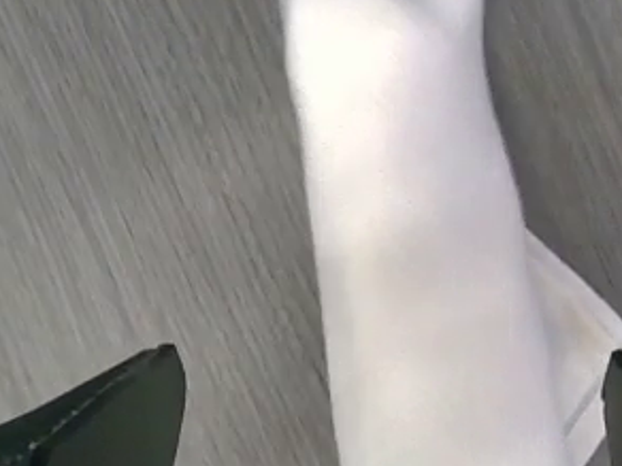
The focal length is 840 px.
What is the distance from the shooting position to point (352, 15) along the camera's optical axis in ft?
0.674

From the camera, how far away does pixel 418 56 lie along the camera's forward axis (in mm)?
207

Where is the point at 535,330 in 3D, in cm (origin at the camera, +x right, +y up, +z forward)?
(5.9, -2.6, 21.2)

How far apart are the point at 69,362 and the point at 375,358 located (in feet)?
0.320

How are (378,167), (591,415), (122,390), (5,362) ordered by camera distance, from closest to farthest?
(122,390) < (378,167) < (591,415) < (5,362)

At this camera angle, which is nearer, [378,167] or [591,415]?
[378,167]

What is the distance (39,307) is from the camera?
25.2 cm

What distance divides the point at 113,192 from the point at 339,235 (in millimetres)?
76

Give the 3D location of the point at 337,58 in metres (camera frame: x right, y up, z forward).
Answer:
(0.007, 0.042, 0.207)

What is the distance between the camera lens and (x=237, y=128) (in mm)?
245

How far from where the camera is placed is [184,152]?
0.811 feet

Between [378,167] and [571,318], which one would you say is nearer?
[378,167]

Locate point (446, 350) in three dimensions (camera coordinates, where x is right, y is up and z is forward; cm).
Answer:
(3.4, -2.9, 20.4)

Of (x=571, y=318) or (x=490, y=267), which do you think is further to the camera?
(x=571, y=318)

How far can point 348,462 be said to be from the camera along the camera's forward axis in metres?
0.213

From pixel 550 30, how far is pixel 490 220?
0.064m

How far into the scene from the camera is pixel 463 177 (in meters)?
0.209

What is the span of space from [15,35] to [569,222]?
0.551 ft

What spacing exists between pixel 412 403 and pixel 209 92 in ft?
0.351

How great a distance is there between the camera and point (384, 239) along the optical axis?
0.677 ft

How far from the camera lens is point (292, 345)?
0.798 ft

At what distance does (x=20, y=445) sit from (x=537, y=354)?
144 mm

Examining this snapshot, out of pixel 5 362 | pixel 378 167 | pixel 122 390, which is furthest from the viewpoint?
pixel 5 362
